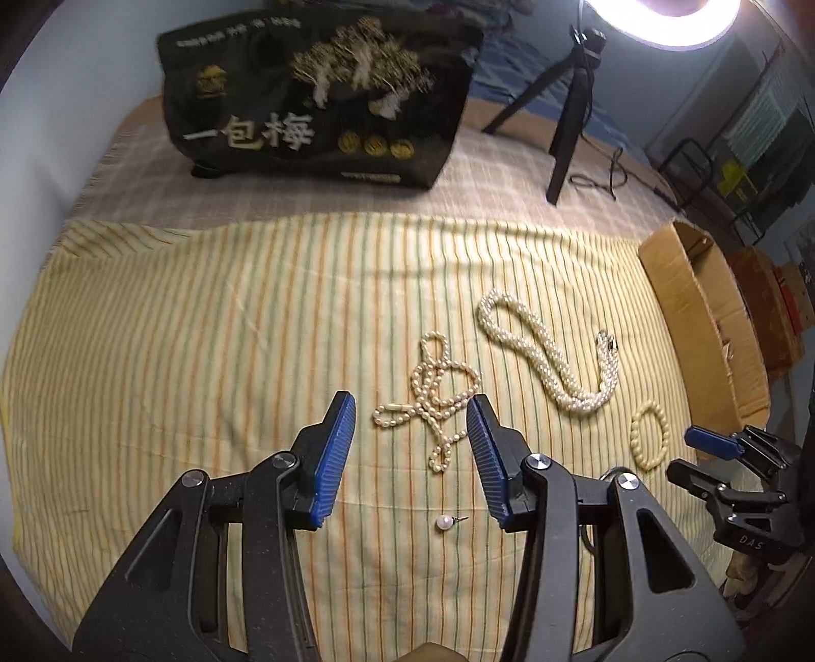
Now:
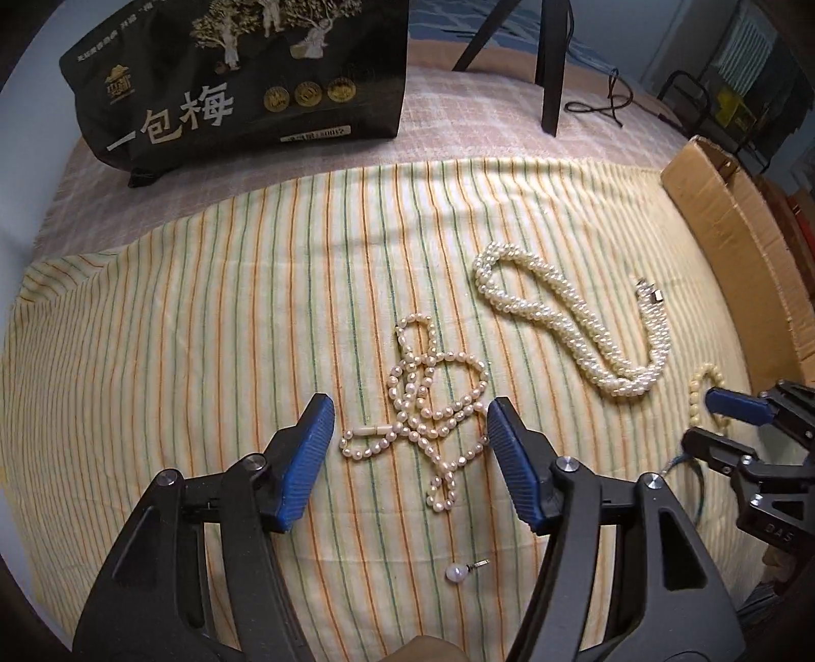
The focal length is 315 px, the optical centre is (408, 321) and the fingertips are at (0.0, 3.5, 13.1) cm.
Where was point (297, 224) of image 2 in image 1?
[355, 250]
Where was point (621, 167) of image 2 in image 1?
[605, 238]
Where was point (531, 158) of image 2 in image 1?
[532, 225]
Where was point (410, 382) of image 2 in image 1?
[427, 377]
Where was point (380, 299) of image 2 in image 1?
[411, 317]
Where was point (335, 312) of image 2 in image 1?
[379, 321]
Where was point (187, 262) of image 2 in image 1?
[259, 259]
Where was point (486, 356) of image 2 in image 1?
[480, 368]
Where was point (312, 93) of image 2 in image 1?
[378, 145]
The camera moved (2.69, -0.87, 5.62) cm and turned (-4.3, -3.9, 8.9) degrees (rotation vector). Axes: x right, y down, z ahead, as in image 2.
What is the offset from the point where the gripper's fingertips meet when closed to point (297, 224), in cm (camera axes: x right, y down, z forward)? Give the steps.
Same point in image 1: (355, 250)
Lens distortion: too large to triangulate
Estimated depth: about 15.2 cm
Right of the camera: about -5.8 cm
Down from the camera: about -5.1 cm
From the fingertips = (right, down, depth) - fingertips = (-5.8, -5.1, 15.2) - (0.0, 3.5, 13.1) = (-5.8, -8.6, 2.1) cm
Between the fingers? no
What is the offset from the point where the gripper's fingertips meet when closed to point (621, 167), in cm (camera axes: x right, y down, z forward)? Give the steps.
Same point in image 1: (605, 238)
Lens distortion: too large to triangulate
Estimated depth: about 20.3 cm
Right of the camera: about 18.6 cm
Down from the camera: about -13.4 cm
From the fingertips = (right, down, depth) - fingertips = (18.6, -13.4, 20.3) - (0.0, 3.5, 13.1) = (18.6, -16.9, 7.2) cm
Between the fingers? no
